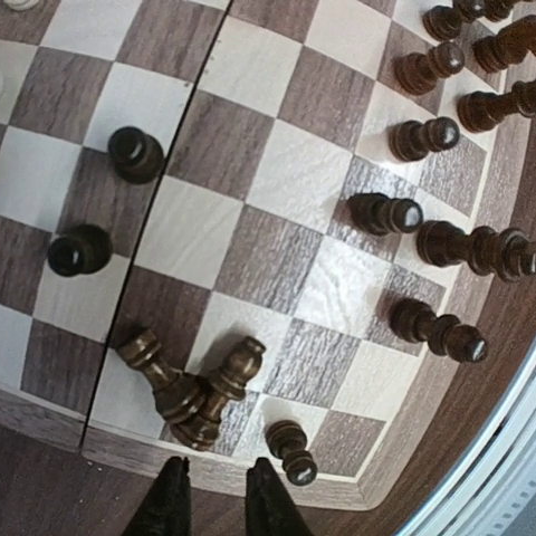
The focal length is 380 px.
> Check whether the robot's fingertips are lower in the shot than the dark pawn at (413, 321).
Yes.
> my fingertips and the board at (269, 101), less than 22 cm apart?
yes
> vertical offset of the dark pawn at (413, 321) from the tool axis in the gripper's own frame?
Go 2.3 cm up.
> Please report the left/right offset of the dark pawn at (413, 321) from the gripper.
Maybe 6.9 cm to the right.
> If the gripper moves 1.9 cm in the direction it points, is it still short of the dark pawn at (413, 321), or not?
yes
